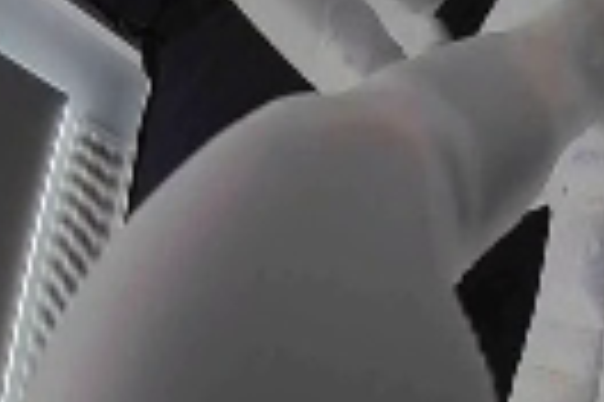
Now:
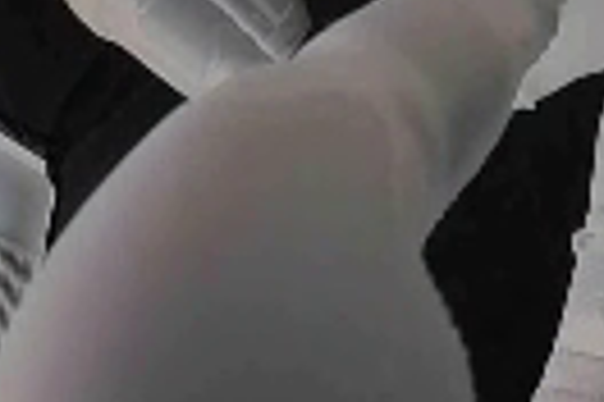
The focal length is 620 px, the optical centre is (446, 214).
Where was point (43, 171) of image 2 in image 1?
[139, 63]
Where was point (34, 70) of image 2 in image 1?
out of view
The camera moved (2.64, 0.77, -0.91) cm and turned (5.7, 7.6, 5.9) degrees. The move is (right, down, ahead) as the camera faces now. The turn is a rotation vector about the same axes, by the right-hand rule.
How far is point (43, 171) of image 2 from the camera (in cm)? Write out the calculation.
In image 1: (139, 63)
Lens distortion: too large to triangulate
Depth by eye: about 151.4 cm
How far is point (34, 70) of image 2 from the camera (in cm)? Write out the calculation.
In image 1: out of view, so can't triangulate
Depth by eye: about 134.7 cm
